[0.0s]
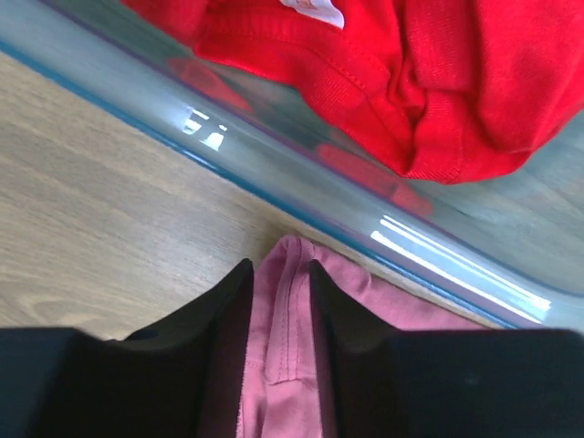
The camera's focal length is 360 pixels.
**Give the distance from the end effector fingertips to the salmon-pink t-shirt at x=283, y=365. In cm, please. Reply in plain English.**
Roughly 5.0 centimetres.

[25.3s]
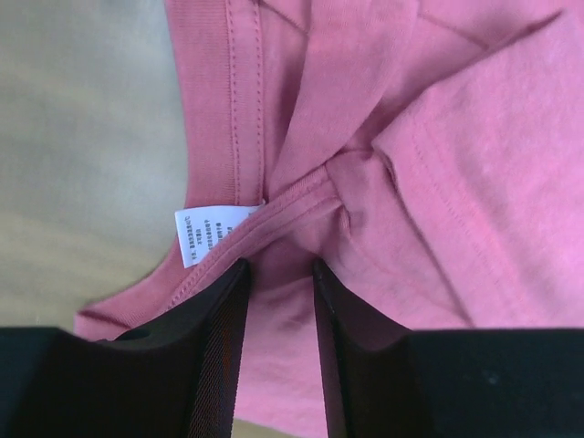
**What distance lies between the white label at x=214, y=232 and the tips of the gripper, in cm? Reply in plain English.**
The white label at x=214, y=232 is 3.0 centimetres away.

